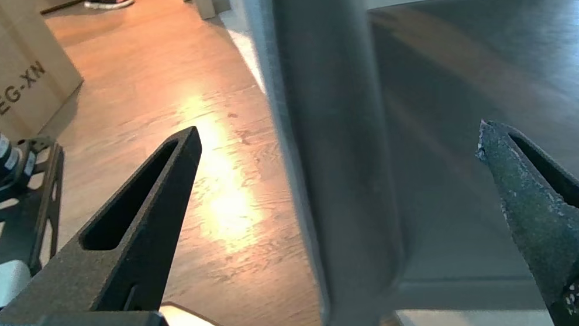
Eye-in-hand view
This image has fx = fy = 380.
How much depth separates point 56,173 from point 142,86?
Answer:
approx. 3.2 ft
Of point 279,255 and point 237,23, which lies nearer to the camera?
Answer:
point 279,255
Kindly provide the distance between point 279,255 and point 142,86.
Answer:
approx. 3.2 ft
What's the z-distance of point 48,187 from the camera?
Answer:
approx. 1.6 ft
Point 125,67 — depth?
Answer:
approx. 5.3 ft
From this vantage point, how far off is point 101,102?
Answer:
approx. 4.8 ft
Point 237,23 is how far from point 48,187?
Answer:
approx. 4.7 ft
